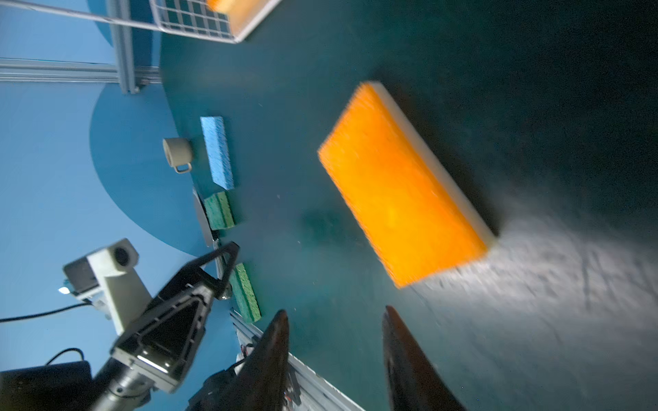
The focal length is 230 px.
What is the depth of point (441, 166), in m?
0.140
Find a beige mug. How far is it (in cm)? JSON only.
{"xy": [177, 147], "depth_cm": 56.1}
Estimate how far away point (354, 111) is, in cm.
16.1
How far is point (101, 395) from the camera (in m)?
0.239
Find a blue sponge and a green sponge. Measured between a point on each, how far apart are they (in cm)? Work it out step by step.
Blue sponge: pixel (211, 123), depth ≈ 40.3 cm
Green sponge: pixel (218, 210), depth ≈ 48.0 cm
Offset across the image ≈ 14.9 cm
Depth offset = 48.0 − 40.3 = 7.7 cm
Distance = √(offset across the image² + depth offset²) = √(14.9² + 7.7²) = 16.8 cm
